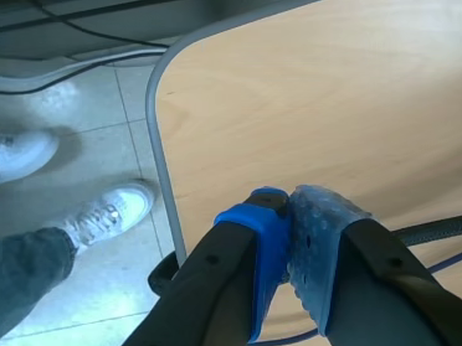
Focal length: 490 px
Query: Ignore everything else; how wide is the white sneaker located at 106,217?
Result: About 86mm.
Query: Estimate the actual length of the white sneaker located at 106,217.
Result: It comes to about 193mm.
